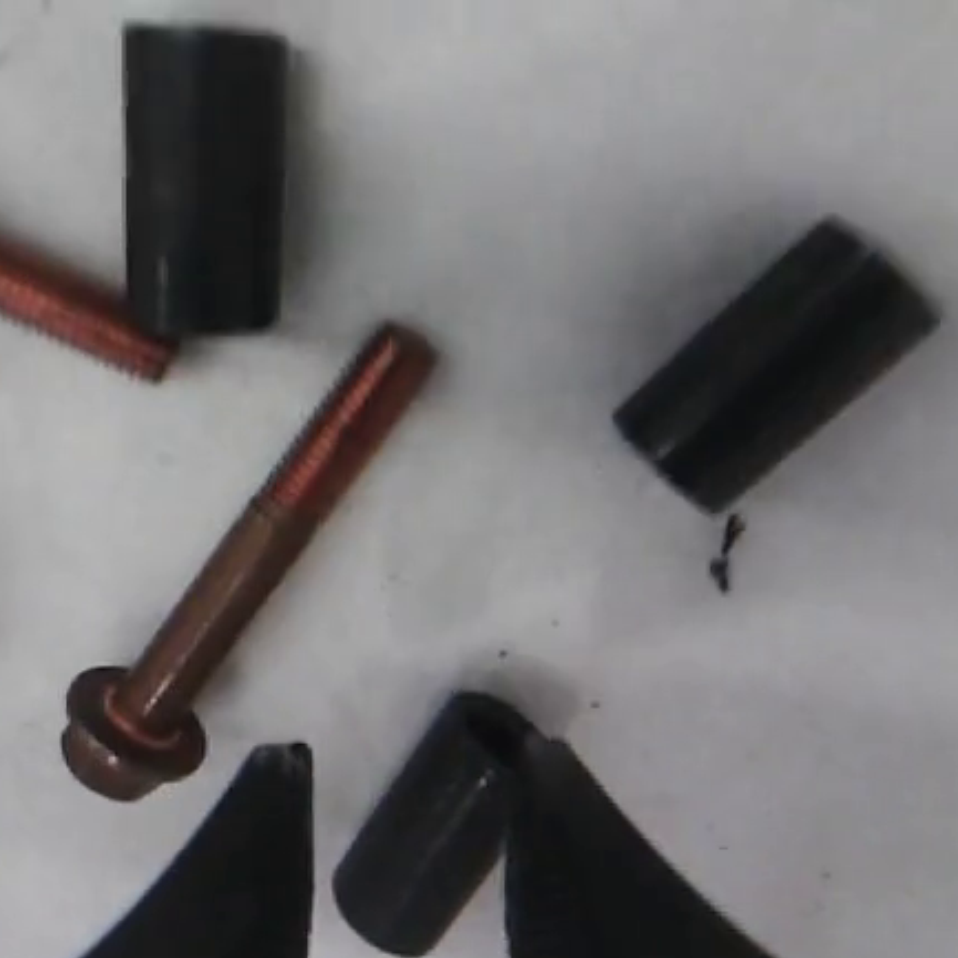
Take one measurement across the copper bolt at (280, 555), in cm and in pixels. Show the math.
True span ≈ 6.5 cm
Endpoints: (84, 784), (399, 418)
Span in the image = √((399 - 84)² + (784 - 418)²) = 483 px
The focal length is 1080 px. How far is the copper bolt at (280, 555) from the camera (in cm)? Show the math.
Depth = focal length · true span / span in the image = 1080 · 6.5 / 483 = 14.5 cm
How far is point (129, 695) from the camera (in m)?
0.148
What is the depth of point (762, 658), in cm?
15.0
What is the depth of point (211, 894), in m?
0.085
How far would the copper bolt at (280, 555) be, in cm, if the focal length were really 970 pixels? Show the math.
Depth = focal length · true span / span in the image = 970 · 6.5 / 483 = 13.1 cm
